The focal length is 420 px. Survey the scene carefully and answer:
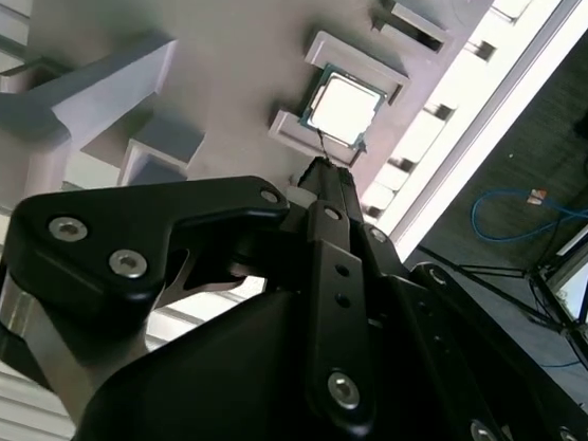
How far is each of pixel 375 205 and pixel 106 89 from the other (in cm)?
18.4

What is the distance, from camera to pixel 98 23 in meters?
0.227

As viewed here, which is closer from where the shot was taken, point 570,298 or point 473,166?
point 473,166

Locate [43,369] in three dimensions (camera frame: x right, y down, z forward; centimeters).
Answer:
(-4.6, 2.7, 7.6)

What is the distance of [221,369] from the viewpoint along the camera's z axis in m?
0.067

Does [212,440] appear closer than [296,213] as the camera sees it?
Yes

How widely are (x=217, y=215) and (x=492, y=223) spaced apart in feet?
4.397

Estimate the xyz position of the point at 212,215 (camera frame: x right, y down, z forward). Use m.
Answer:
(-0.019, -0.001, 0.098)

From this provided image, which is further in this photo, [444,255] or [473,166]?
[444,255]

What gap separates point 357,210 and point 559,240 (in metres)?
1.392

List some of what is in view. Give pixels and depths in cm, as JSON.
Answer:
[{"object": "tray", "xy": [225, 24], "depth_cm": 22.3}, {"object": "cpu", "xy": [343, 107], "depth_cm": 23.1}]

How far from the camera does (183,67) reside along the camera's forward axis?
0.775 feet

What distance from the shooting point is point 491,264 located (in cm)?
136.7

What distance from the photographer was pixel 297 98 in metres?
0.243

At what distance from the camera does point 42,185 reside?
12.4 cm

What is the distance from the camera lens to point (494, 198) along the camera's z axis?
1.231 meters

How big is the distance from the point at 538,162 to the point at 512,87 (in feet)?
3.538

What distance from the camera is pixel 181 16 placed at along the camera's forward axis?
0.222m
